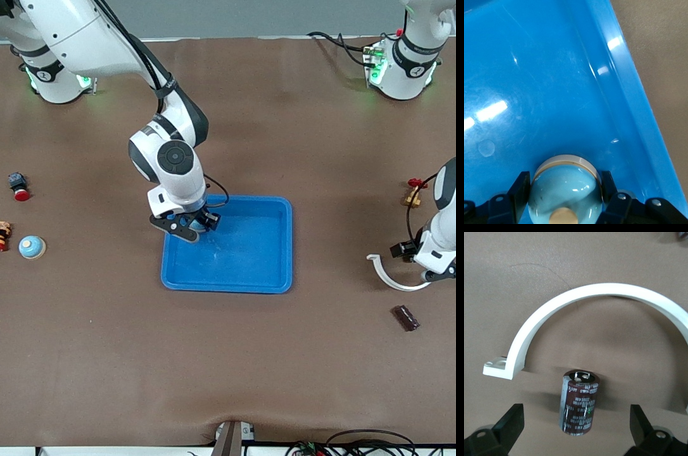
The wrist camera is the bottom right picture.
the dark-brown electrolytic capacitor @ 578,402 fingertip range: 3.2 centimeters
